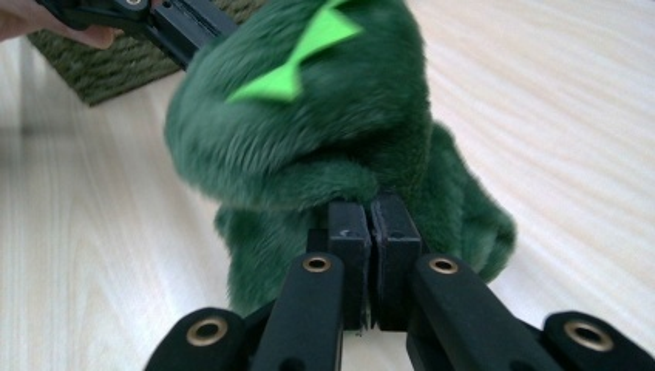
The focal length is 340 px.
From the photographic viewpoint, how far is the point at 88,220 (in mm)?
231

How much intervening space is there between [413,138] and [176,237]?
17.6 centimetres

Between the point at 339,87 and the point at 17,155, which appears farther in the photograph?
the point at 17,155

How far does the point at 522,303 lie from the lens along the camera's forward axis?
171 millimetres

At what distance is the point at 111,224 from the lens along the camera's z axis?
0.23 meters

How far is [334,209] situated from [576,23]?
35.9cm

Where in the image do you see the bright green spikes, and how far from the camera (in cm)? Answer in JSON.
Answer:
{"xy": [298, 53], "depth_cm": 8.6}

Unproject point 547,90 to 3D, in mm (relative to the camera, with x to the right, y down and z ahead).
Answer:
(174, -75, 262)

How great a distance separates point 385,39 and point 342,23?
12 mm

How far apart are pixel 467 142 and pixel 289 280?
211mm

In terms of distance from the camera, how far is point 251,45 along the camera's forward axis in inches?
3.45

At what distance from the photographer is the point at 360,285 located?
0.07m

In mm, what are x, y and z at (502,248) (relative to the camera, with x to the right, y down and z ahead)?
(69, 24, 130)

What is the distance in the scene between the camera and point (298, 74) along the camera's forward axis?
85 millimetres

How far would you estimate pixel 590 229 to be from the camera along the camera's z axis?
0.19 m

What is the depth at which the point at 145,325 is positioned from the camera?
0.18 meters

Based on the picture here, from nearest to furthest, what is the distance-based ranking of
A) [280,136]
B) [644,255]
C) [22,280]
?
[280,136] → [644,255] → [22,280]

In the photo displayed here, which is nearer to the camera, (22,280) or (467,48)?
(22,280)

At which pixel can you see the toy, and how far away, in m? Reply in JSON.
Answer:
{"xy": [309, 146], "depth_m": 0.087}
